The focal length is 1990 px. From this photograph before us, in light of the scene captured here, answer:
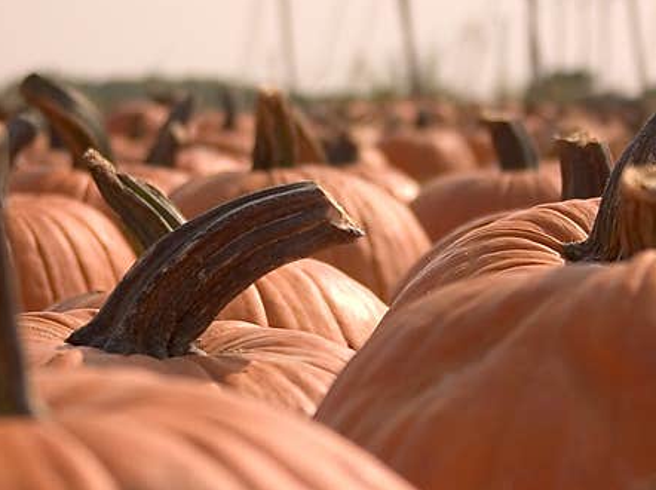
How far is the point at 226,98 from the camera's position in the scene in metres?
11.4

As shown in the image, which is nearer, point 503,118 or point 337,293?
point 337,293

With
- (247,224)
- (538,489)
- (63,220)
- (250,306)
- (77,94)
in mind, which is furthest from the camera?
(77,94)

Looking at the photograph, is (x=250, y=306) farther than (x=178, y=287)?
Yes

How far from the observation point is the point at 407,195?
7.11 metres

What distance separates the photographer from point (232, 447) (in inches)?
59.3

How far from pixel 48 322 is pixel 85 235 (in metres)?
1.68

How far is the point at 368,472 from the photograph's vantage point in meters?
1.58

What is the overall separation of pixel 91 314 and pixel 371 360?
1038mm

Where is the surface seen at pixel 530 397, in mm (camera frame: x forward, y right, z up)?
(2106, 215, -161)

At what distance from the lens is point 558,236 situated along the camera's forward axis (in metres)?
3.00

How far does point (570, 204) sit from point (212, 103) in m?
23.1

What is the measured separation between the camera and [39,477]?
4.61 feet

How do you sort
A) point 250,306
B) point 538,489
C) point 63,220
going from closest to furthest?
point 538,489 → point 250,306 → point 63,220

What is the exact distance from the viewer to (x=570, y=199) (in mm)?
3627

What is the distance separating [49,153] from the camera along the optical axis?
27.1ft

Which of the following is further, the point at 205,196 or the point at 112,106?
the point at 112,106

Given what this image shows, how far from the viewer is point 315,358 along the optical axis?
2909 millimetres

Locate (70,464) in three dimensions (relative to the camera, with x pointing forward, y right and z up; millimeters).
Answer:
(1422, -185, -157)

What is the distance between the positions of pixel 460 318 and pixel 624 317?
234mm

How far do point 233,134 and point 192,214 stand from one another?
17.7 ft

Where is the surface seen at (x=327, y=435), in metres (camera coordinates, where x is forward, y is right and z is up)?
(1.63, 0.00, -0.16)

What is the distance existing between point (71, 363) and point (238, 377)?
10.0 inches
